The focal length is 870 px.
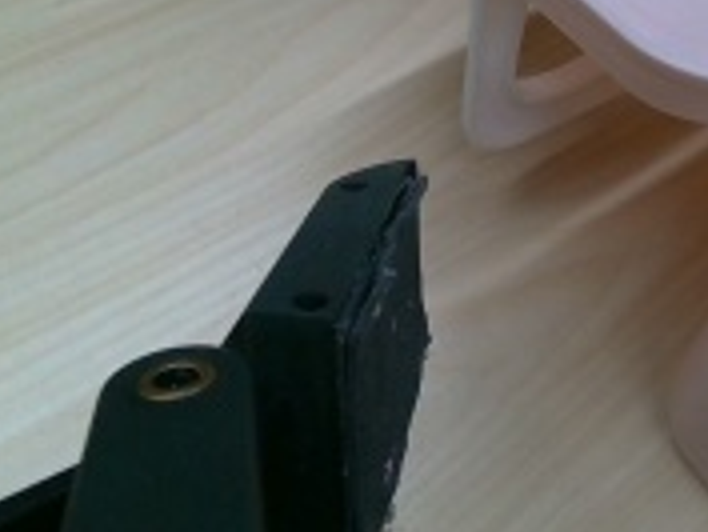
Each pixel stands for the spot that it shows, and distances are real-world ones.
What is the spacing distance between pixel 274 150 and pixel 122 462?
22.4cm

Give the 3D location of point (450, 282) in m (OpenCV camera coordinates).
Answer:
(0.029, 0.005, 0.261)

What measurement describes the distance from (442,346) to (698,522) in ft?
0.279

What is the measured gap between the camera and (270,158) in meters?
0.284

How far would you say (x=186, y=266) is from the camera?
0.268 meters

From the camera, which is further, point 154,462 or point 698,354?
point 698,354

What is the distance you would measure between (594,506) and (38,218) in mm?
179

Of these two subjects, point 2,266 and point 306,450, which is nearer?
point 306,450

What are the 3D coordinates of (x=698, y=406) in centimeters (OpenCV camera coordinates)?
(8.7, 3.6, 21.3)

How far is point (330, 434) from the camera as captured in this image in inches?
3.06

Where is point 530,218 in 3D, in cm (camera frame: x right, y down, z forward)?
(5.6, -1.5, 27.0)

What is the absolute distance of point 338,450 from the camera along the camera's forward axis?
78 mm

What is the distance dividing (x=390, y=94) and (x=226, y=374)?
9.08 inches

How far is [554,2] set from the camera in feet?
0.560

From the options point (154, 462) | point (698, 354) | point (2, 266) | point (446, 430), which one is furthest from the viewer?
point (2, 266)

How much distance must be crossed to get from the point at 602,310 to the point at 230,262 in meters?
0.111

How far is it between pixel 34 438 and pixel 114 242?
0.058 m

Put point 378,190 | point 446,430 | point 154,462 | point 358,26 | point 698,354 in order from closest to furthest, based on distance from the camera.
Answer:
1. point 154,462
2. point 378,190
3. point 698,354
4. point 446,430
5. point 358,26

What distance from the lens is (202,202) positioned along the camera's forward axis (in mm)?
277

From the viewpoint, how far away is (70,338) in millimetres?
259

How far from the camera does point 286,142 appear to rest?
0.286 metres

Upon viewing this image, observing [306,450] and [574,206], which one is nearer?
[306,450]

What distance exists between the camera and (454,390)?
24.6cm
